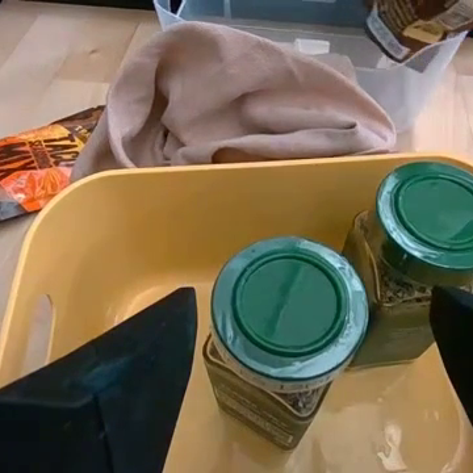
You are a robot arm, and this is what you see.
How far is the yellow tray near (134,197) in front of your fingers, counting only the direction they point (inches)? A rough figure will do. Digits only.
3
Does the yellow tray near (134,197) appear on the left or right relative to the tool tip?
left
